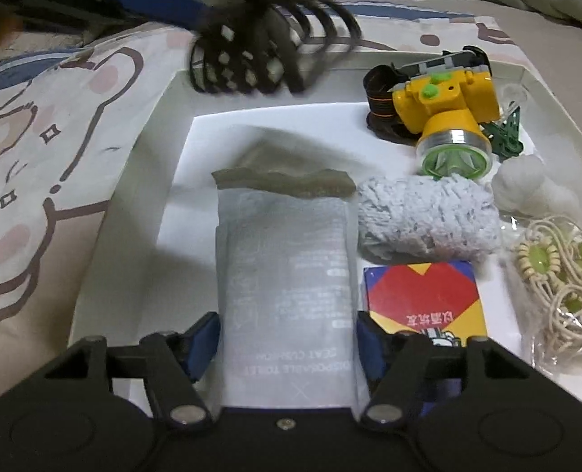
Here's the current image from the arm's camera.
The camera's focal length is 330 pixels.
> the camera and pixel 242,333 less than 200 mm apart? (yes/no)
Yes.
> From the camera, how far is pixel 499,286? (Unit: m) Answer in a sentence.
From the lens, pixel 499,286 is about 0.166 m away.
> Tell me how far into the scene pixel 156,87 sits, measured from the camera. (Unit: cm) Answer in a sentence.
From the viewpoint of this photo, pixel 156,87 is 30.8 cm away.
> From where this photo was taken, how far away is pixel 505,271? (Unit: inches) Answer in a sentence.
The distance between the lens and pixel 505,271 is 6.7 in.
